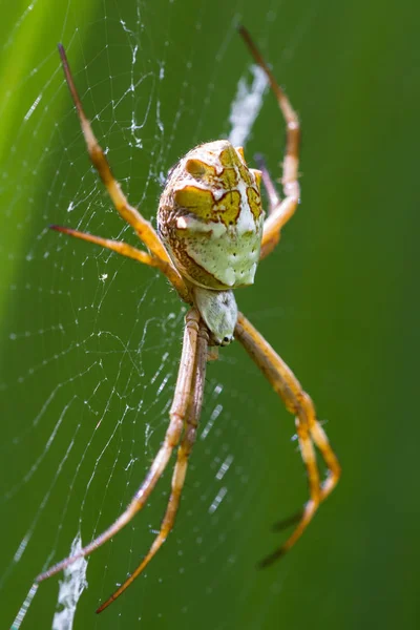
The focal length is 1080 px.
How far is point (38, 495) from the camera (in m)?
0.090
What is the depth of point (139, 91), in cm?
9.5
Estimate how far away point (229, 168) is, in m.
0.085
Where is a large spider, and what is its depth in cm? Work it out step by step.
Position in the image: (208, 279)
Endpoints: (242, 27), (263, 565)
Size in the image = √((263 - 242)² + (565 - 27)²) = 538 px
True size ≈ 4.4 cm
Distance from the camera = focal length × true size / size in the image = 1080 × 4.4 / 538 = 8.8 cm
